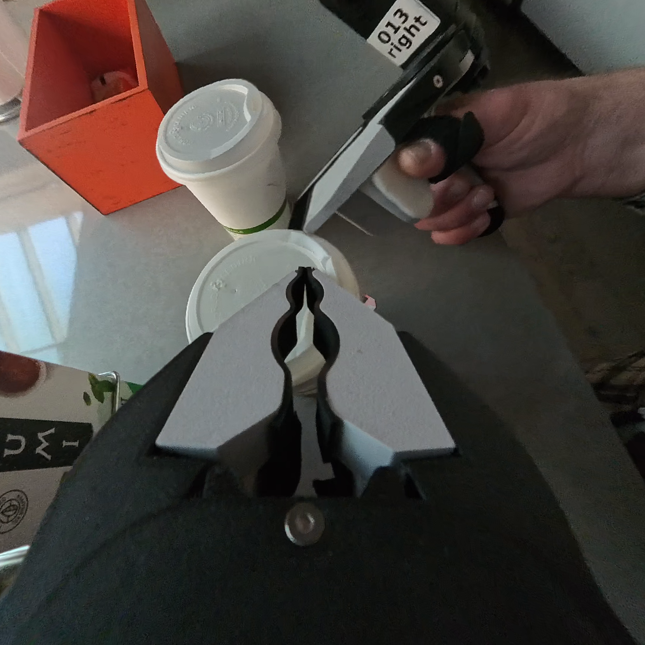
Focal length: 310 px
Tell me the distance from the viewpoint to the spot at column 609, row 402. Report lengths in centimeters. The spot at column 609, row 402 sits about 34.8 cm away.
Tell me the distance from the viewpoint to the spot at column 627, row 217. Report lengths in centimeters. The spot at column 627, row 217 sits about 138.8 cm away.
Tell me the distance from the viewpoint to the spot at column 337, row 353. Report lengths in centimeters. The spot at column 337, row 353 sits about 8.9 cm away.
Tell me the distance from the viewpoint to the spot at column 214, row 426. Report lengths in centimeters. The spot at column 214, row 426 sits about 6.8 cm away.
